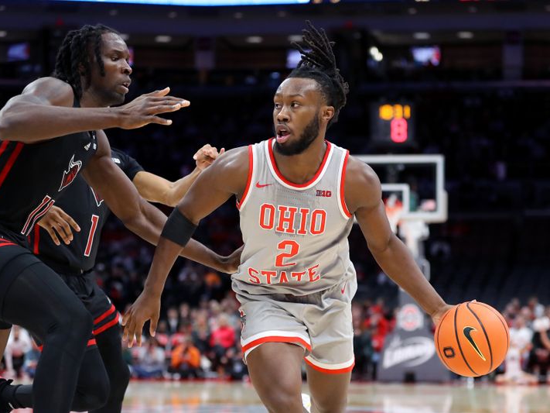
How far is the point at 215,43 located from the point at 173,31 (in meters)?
4.05

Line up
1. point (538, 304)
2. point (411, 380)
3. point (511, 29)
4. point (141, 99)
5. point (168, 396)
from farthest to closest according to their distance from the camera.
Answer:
point (511, 29), point (538, 304), point (411, 380), point (168, 396), point (141, 99)

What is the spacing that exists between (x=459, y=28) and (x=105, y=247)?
11.8 meters

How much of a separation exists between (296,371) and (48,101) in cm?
180

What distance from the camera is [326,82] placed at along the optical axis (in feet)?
29.7

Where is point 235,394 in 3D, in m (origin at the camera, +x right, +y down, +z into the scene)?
(-0.52, 2.47, 23.47)

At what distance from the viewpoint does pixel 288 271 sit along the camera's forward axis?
897cm

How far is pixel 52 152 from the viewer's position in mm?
8002

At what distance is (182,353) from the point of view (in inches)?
1255

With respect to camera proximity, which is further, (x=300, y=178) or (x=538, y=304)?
(x=538, y=304)

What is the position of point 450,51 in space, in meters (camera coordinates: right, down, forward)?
(5.58, -4.92, 56.68)

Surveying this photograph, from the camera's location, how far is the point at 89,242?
10267mm

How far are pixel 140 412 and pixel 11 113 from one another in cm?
1030

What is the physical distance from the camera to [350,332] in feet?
31.0

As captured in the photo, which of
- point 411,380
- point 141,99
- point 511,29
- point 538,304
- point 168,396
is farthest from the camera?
point 511,29

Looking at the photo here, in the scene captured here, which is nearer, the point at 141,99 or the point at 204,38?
the point at 141,99

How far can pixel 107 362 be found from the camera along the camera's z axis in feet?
32.1

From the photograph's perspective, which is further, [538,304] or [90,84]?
[538,304]

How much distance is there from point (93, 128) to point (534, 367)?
907 inches

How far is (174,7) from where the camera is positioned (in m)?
48.7

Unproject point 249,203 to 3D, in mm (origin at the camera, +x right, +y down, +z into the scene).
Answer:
(-127, -15, 8860)

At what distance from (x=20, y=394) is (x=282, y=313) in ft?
5.96

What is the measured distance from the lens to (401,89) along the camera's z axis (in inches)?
1922
